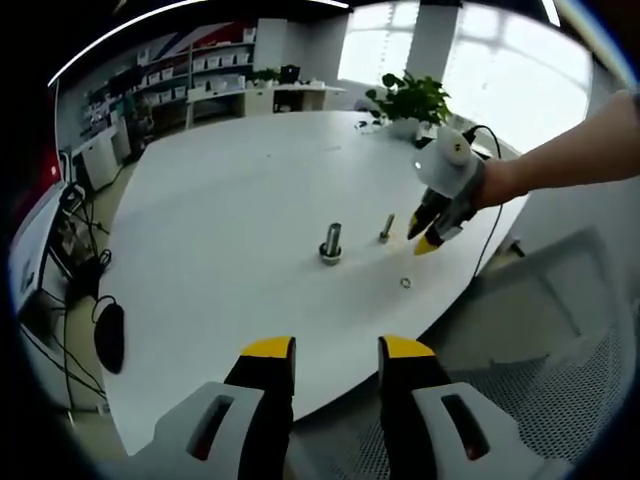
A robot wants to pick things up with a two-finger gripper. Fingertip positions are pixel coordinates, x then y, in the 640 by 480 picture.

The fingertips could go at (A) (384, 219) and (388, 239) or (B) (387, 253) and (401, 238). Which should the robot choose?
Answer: A

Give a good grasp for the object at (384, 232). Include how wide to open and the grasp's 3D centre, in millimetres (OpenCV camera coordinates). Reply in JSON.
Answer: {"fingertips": [[382, 218], [391, 239]], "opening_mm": 54, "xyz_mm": [95, -27, 370]}

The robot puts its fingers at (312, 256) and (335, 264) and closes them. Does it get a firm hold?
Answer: No

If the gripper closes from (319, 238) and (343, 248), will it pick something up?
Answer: Yes

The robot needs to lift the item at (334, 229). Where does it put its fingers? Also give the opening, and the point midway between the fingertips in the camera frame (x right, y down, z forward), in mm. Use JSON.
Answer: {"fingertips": [[313, 236], [350, 248]], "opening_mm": 58, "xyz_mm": [-2, -2, 314]}

